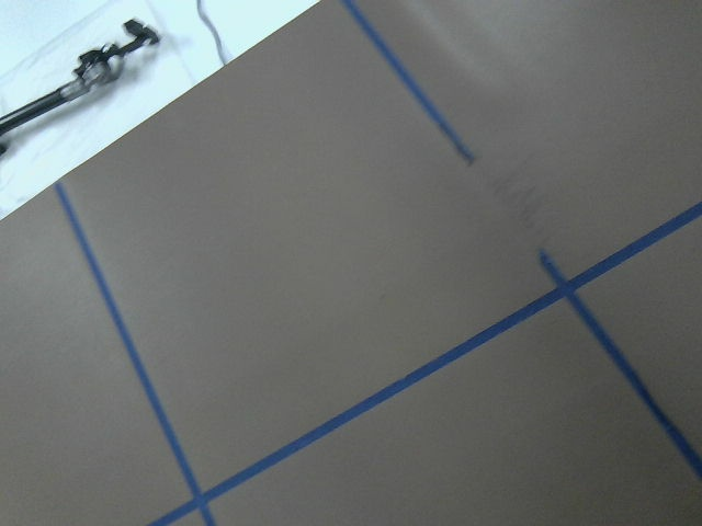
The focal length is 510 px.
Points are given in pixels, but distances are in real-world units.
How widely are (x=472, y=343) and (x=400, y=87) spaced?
0.263 metres

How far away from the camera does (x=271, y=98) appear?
545mm

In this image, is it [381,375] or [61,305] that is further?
[61,305]

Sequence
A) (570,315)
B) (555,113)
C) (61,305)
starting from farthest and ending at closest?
(61,305) → (555,113) → (570,315)

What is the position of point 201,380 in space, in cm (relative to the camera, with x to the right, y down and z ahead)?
(-14.9, 11.4, 50.6)

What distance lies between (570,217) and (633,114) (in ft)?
0.362

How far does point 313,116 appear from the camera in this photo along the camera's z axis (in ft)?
1.741

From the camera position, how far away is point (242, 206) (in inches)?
20.86

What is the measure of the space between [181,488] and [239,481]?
0.201 feet

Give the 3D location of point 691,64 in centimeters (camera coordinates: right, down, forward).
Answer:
(30.6, -18.2, 45.6)

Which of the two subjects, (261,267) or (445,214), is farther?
(261,267)

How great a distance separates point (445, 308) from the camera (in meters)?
0.467

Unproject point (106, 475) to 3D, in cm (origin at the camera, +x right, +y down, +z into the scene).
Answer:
(-24.6, 21.0, 51.1)

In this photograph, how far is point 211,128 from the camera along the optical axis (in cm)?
55.4

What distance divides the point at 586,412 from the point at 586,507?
0.075m

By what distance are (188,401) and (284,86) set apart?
341mm

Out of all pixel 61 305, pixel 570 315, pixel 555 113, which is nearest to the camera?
pixel 570 315

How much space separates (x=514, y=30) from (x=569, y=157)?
0.464ft

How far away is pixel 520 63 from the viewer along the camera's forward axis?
492 millimetres

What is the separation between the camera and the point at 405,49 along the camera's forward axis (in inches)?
20.50

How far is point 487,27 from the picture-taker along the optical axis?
0.506 metres

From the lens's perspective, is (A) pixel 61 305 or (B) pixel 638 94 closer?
(B) pixel 638 94

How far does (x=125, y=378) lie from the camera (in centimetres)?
52.2
